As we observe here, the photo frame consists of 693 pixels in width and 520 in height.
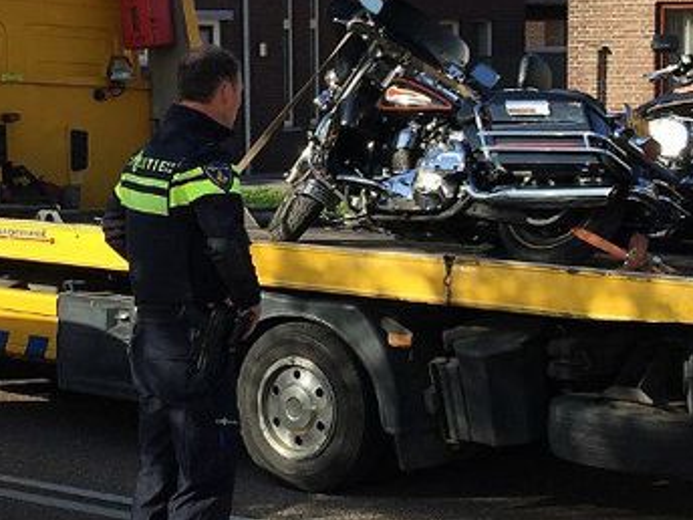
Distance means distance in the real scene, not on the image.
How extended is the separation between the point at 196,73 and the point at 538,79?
10.4ft

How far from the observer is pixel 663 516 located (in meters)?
7.01

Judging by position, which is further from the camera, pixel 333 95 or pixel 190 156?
pixel 333 95

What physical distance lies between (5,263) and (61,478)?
1.74 m

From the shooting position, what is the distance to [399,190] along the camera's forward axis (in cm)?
771

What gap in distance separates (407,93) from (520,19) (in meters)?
24.3

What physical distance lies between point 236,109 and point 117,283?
3.19 m

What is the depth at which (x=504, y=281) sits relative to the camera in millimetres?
6343

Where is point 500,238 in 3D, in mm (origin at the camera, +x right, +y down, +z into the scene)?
(725, -100, 7513)

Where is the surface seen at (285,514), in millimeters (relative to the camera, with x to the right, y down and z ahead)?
(-263, 1090, 6839)

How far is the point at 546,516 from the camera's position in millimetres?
6951

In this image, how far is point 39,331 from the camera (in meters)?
8.22

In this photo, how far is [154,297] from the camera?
493cm

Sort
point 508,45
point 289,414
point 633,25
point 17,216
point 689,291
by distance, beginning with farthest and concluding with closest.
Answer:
1. point 508,45
2. point 633,25
3. point 17,216
4. point 289,414
5. point 689,291

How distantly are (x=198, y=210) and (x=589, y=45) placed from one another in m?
16.8

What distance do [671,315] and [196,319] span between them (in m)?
1.93

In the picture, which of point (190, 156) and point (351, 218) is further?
point (351, 218)

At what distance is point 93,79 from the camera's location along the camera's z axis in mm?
10146

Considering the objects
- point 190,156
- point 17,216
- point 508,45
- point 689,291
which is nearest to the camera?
point 190,156

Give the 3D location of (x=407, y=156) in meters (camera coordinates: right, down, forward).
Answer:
(0.30, -0.51, 7.83)

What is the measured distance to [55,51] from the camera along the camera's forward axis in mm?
9949

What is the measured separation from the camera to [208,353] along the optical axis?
4.92 m
